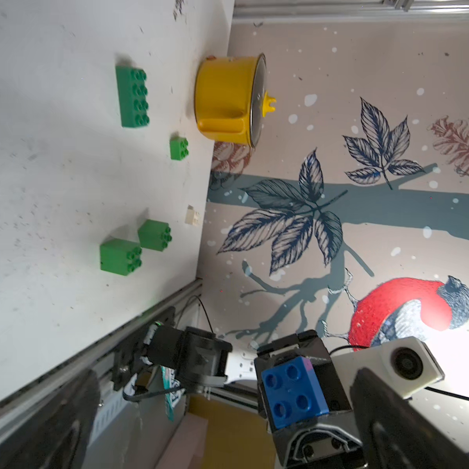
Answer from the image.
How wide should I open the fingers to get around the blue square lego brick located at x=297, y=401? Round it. 3 cm
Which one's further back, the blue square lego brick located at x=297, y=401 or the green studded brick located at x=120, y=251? The green studded brick
